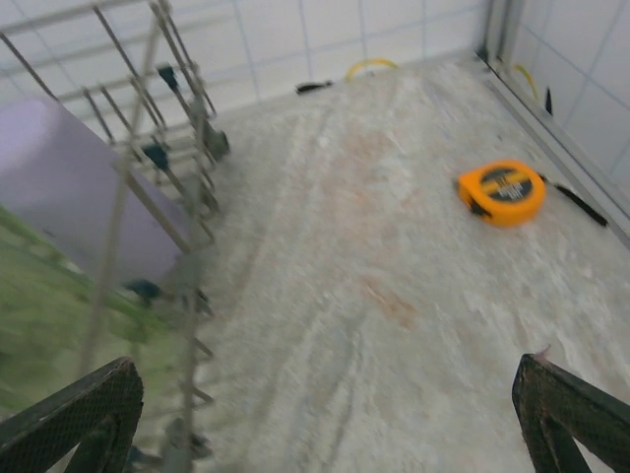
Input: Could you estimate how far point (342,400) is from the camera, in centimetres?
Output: Approx. 26.0 centimetres.
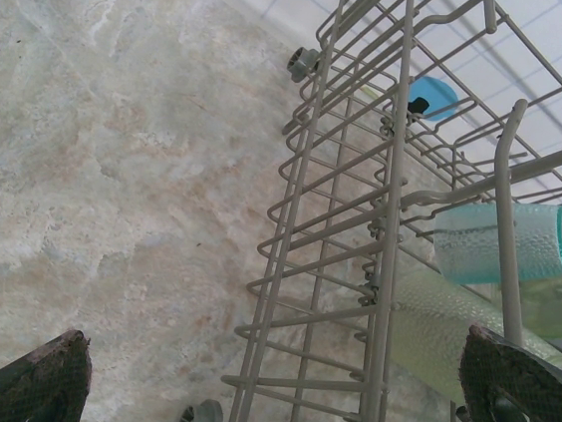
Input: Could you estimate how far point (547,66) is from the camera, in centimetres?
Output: Approx. 43.6 centimetres.
